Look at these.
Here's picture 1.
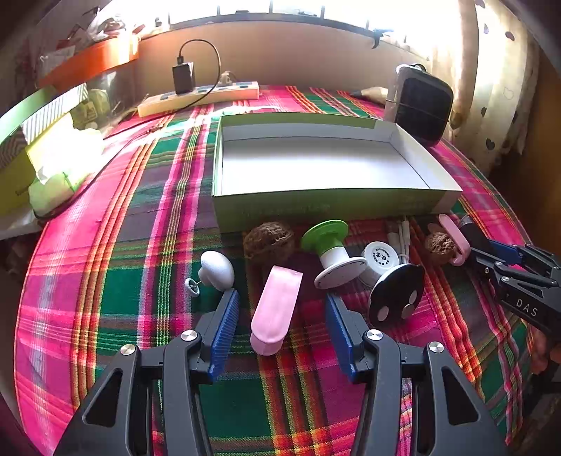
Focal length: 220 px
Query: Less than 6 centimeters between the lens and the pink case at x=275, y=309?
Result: No
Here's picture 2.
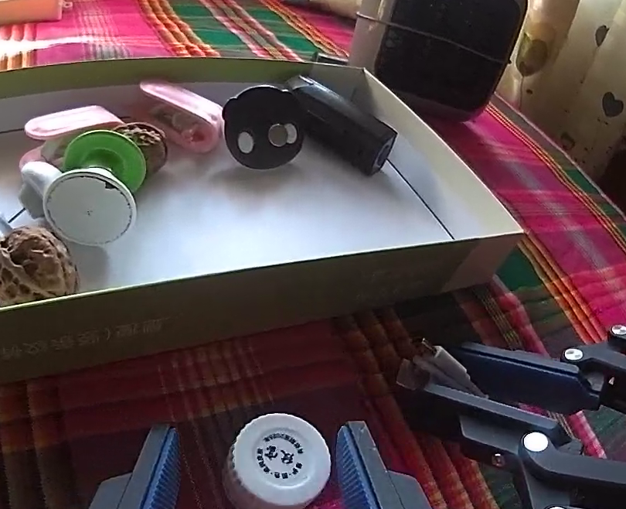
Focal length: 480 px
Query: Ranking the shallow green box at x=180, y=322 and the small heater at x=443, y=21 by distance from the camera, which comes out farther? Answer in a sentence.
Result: Comparing the shallow green box at x=180, y=322 with the small heater at x=443, y=21, the object at greater depth is the small heater.
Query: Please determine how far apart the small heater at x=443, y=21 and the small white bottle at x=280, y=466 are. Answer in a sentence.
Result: Going straight from the small heater at x=443, y=21 to the small white bottle at x=280, y=466 covers 30.0 centimeters.
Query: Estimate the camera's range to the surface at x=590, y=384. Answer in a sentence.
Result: From the look of it, the surface at x=590, y=384 is 13.9 centimeters from the camera.
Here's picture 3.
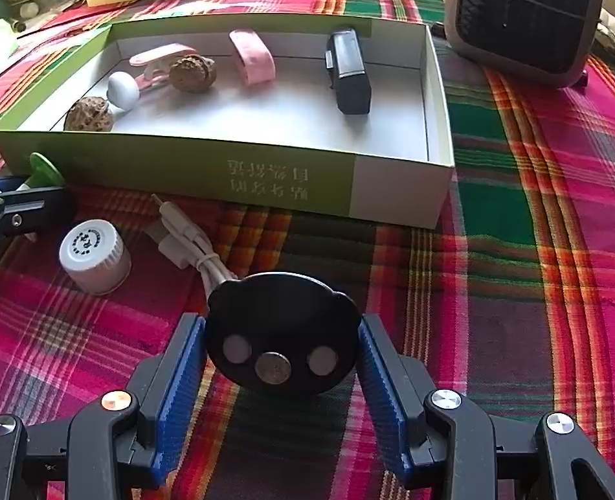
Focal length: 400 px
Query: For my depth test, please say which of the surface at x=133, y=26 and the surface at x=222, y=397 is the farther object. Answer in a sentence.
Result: In terms of distance to the camera, between the surface at x=133, y=26 and the surface at x=222, y=397 the larger belongs to the surface at x=133, y=26.
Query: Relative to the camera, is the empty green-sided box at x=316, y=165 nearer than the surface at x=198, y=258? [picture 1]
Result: No
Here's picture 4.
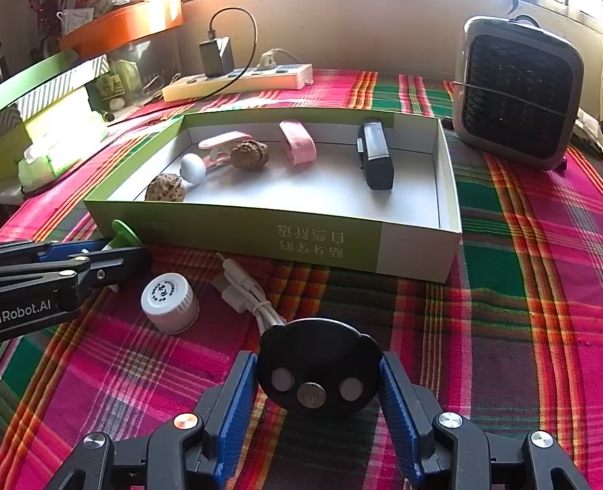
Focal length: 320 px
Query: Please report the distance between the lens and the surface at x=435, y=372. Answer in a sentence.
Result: The depth at the surface at x=435, y=372 is 12.3 centimeters.
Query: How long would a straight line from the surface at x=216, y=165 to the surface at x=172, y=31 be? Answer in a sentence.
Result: The distance separating the surface at x=216, y=165 and the surface at x=172, y=31 is roughly 55.3 centimeters.
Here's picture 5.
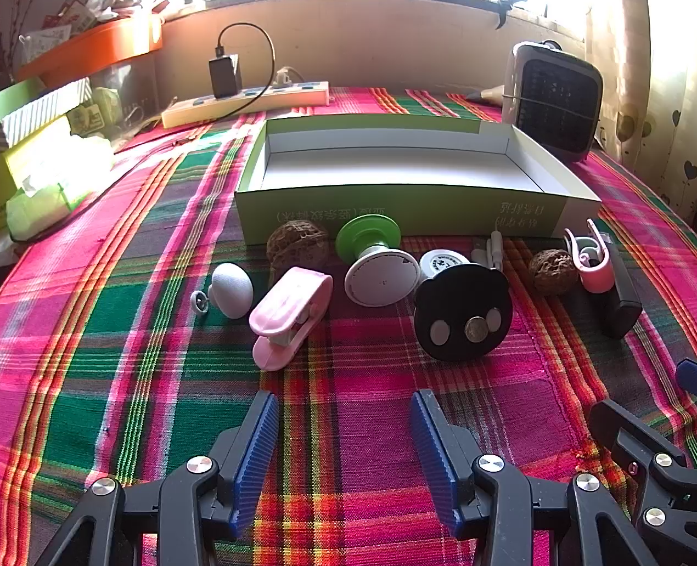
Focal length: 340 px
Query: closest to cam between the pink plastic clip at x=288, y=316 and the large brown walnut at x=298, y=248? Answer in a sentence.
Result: From the camera's viewpoint, the closer of the pink plastic clip at x=288, y=316 and the large brown walnut at x=298, y=248 is the pink plastic clip.
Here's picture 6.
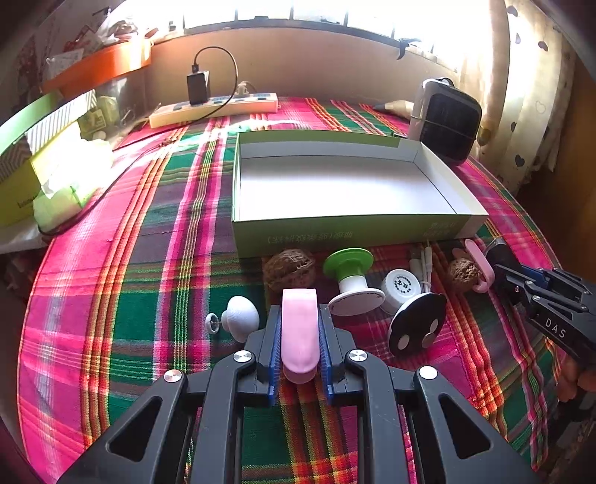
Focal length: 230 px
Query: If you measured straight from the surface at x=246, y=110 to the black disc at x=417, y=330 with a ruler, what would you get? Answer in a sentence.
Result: The direct distance between the surface at x=246, y=110 and the black disc at x=417, y=330 works out to 42.4 centimeters.
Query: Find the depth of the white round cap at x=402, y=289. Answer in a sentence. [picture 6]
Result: The range from the camera to the white round cap at x=402, y=289 is 13.4 centimeters.
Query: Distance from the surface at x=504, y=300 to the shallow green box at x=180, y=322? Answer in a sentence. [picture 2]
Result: The estimated distance from the surface at x=504, y=300 to the shallow green box at x=180, y=322 is 16.1 centimeters.
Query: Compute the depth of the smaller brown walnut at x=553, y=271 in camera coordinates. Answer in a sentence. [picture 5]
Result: Seen from the camera, the smaller brown walnut at x=553, y=271 lies at a depth of 15.4 centimeters.
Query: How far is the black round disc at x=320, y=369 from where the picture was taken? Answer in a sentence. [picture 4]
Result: The distance from the camera to the black round disc at x=320, y=369 is 10.8 centimeters.
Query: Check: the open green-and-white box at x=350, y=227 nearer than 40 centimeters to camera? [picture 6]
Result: Yes
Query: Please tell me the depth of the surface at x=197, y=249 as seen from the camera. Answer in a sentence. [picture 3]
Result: The depth at the surface at x=197, y=249 is 15.0 centimeters.
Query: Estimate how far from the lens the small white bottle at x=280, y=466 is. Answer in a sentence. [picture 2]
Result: The camera sees the small white bottle at x=280, y=466 at a depth of 11.3 centimeters.
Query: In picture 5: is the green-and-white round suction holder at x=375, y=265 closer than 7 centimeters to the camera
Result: No
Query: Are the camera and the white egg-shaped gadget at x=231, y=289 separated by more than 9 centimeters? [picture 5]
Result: Yes
